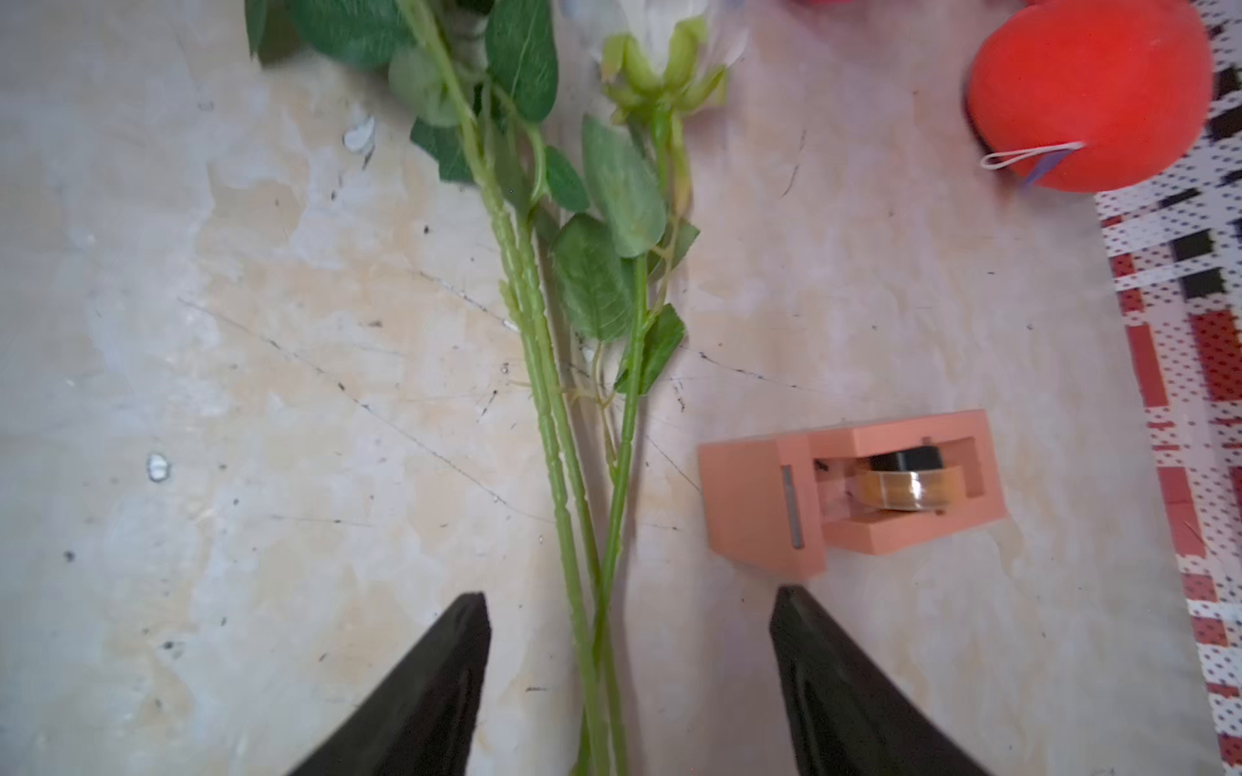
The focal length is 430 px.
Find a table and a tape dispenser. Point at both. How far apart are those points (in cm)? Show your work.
Table: at (235, 403), depth ≈ 14.7 cm
Tape dispenser: at (846, 498), depth ≈ 17.8 cm
Offset across the image ≈ 22.7 cm
Depth offset = 17.8 - 14.7 = 3.1 cm
Total distance = sqrt(offset across the image^2 + depth offset^2) = sqrt(22.7^2 + 3.1^2) = 22.9 cm
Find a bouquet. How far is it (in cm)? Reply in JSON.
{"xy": [571, 469], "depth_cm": 17.8}
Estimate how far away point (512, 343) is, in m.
0.18
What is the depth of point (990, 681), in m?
0.25
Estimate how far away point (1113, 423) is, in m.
0.34
